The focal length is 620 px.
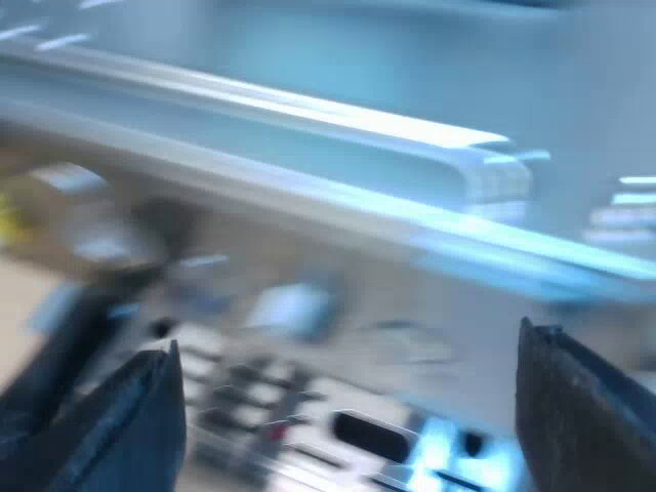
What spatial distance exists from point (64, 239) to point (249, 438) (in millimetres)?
232

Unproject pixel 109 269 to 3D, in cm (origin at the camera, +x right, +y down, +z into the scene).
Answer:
(-17.0, 0.9, 47.0)

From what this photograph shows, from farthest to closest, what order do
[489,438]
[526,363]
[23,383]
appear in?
[23,383] → [489,438] → [526,363]

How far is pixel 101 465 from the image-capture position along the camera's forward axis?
2.89 inches

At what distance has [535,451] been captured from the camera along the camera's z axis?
0.337 feet

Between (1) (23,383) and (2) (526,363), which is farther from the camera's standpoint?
(1) (23,383)

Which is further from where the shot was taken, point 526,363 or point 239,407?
point 239,407

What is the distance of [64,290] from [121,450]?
16.77 inches

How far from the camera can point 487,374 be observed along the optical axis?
373 mm

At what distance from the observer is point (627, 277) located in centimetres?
36.3

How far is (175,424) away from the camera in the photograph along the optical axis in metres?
0.101

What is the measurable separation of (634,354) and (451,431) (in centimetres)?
12.4

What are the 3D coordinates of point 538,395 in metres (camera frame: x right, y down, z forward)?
(0.032, 0.022, 0.102)

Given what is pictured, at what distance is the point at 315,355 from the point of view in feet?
1.309

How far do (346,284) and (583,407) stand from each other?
0.329m

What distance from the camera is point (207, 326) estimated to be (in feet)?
1.393

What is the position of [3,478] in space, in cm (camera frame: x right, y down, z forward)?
(-3.5, 2.3, 6.7)

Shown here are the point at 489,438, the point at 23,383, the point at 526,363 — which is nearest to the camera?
the point at 526,363

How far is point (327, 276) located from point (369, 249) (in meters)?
0.039

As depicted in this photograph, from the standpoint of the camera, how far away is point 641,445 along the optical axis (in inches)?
2.90

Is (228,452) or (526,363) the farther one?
(228,452)

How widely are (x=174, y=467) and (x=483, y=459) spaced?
0.914 feet

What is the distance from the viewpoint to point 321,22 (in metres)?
0.575
